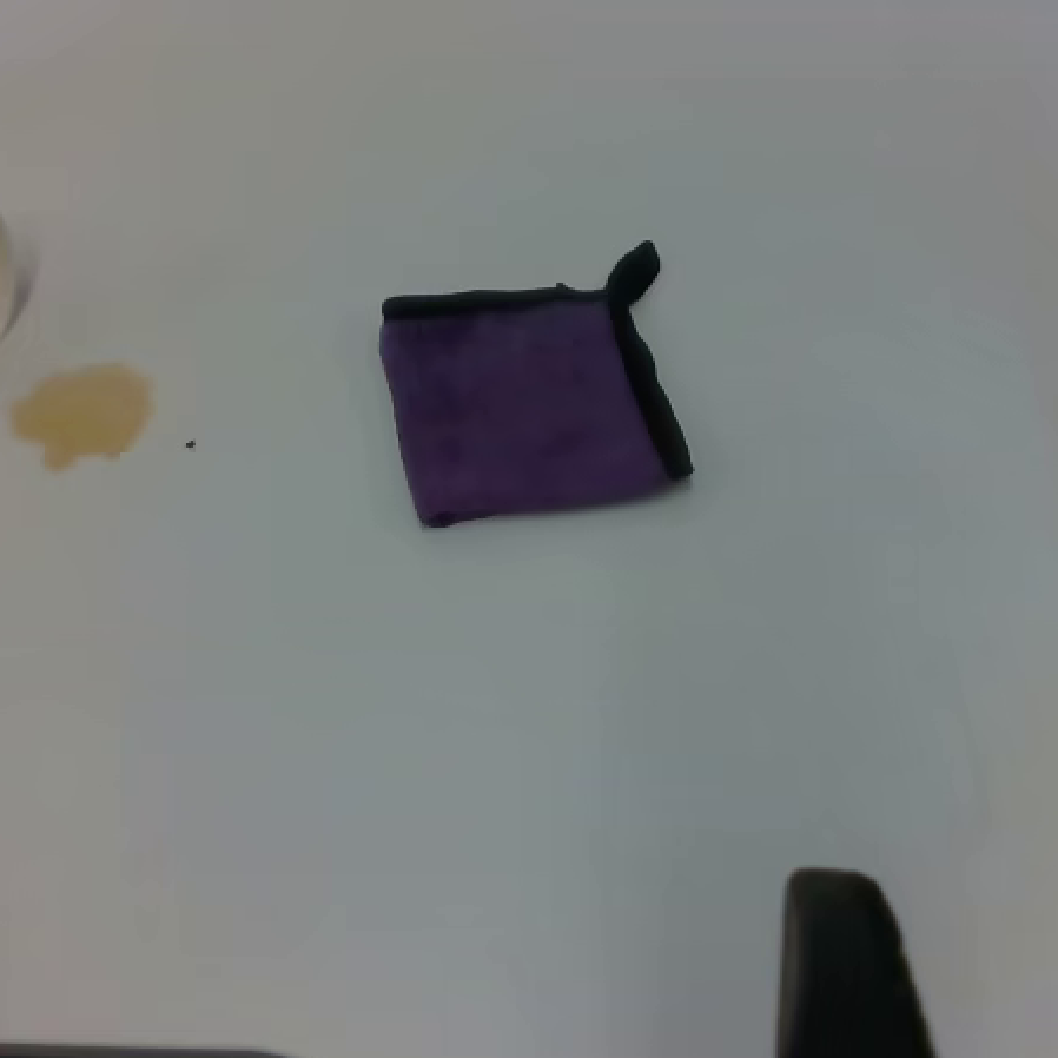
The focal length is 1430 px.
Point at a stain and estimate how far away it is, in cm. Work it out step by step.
Location: (93, 411)
Endpoints: (14, 431), (152, 401)
Size in pixels = √((152 − 14)² + (431 − 401)²) = 141 px
Physical size ≈ 5.6 cm
Depth = focal length × physical size / size in pixels = 1430 × 5.6 / 141 = 56.8 cm
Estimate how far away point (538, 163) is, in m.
0.67
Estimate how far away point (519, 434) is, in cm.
58.5
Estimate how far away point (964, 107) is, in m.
0.69
